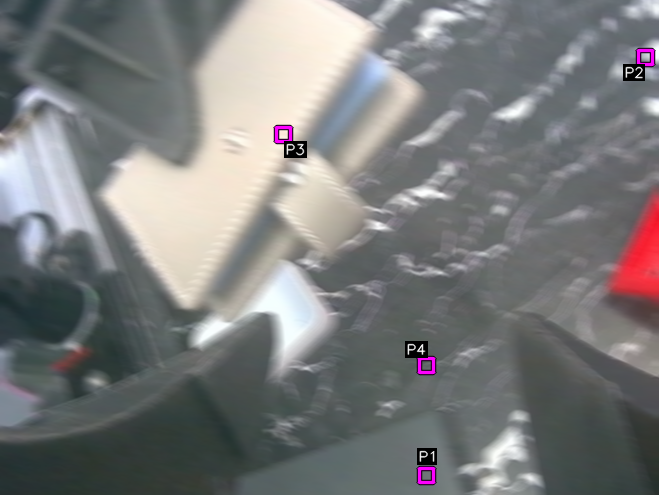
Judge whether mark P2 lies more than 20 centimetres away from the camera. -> Yes
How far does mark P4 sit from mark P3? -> Approx. 24.6 centimetres
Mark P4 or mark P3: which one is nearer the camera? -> Mark P3
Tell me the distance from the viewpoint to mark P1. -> Approx. 30.9 centimetres
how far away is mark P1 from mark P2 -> Approx. 33.3 centimetres
